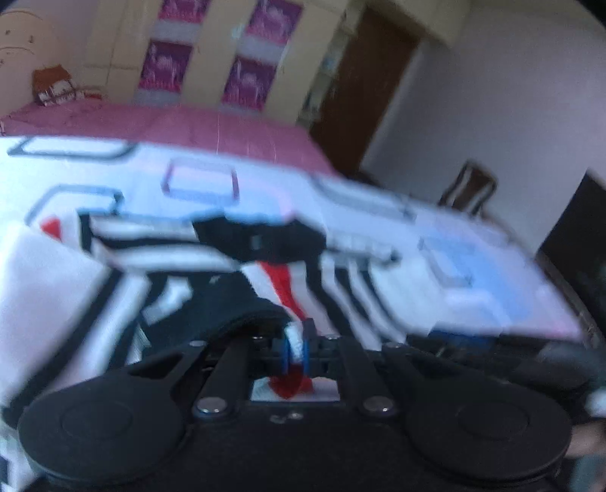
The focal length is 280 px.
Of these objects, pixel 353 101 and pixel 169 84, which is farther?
pixel 353 101

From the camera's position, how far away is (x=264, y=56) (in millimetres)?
1929

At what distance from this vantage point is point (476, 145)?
2041mm

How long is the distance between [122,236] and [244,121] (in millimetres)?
1653

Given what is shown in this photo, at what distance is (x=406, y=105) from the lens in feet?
9.396

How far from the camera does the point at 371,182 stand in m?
3.290

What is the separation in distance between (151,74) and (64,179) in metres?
2.220

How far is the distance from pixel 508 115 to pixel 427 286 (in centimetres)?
248.4

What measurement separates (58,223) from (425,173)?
3001mm

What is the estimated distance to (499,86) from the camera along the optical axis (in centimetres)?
171.5

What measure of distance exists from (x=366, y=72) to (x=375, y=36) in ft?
1.533

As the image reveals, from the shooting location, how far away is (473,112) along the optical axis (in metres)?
2.034

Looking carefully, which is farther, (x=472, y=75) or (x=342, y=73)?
(x=342, y=73)

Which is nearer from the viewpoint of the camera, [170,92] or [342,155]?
[170,92]

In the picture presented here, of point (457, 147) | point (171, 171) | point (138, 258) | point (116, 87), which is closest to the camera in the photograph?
point (138, 258)

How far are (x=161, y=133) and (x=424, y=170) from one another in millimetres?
2514

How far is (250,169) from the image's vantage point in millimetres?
446

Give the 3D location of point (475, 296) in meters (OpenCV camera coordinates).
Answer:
(0.298, 0.065, 0.401)

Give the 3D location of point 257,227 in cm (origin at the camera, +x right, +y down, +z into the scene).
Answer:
(-4.4, -3.3, 30.9)

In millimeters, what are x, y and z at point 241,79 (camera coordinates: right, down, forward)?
(-475, -1511, 2018)

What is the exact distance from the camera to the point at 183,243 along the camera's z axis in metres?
0.244

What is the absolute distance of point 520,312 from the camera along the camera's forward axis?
43.6 cm

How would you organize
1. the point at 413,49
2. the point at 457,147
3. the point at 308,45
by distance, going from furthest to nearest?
the point at 413,49 → the point at 457,147 → the point at 308,45
